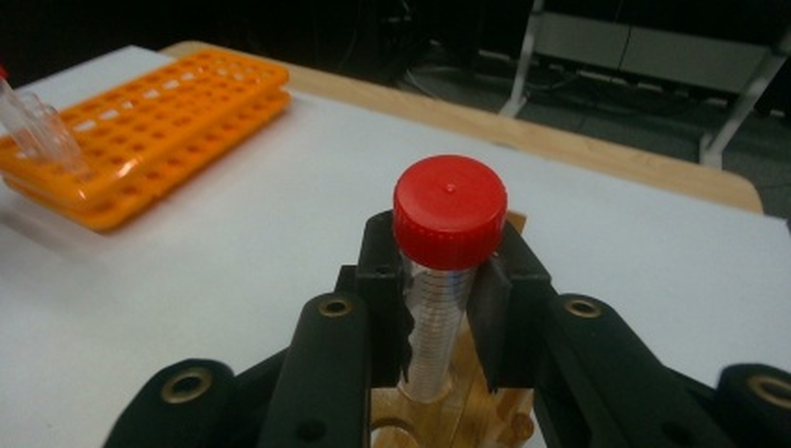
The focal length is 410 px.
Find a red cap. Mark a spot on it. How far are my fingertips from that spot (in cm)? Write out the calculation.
Where the fingertips would meet: at (427, 247), depth ≈ 11.2 cm
Red cap: at (448, 198), depth ≈ 7.4 cm
Ahead = object depth - fingertip depth = 7.4 - 11.2 = -3.8 cm
Right of the fingertips ≈ 0.1 cm
Down from the fingertips ≈ -1.1 cm
Distance = √(ahead² + right² + down²) = √((-3.8)² + 0.1² + (-1.1)²) = 4.0 cm
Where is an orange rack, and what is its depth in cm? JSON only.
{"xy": [152, 129], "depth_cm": 33.9}
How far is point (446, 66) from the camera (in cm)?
202.8
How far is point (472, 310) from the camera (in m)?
0.09
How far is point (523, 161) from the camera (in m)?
0.40
